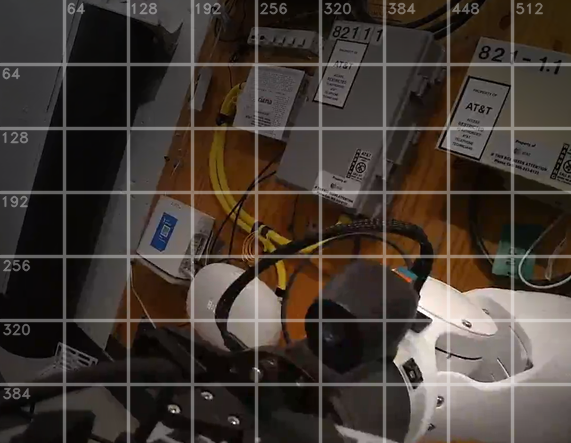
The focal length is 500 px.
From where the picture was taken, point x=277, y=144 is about 4.2 feet away.
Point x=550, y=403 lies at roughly 0.9 feet from the camera.
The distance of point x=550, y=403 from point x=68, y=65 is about 5.4 feet.
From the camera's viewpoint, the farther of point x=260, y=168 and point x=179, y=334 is point x=260, y=168.
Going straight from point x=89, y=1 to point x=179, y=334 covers 5.8 feet.
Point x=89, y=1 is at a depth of 5.4 feet.
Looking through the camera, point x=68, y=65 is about 5.1 feet away.
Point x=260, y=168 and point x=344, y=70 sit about 1.1 feet from each other.
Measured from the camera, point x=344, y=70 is 3.5 feet away.
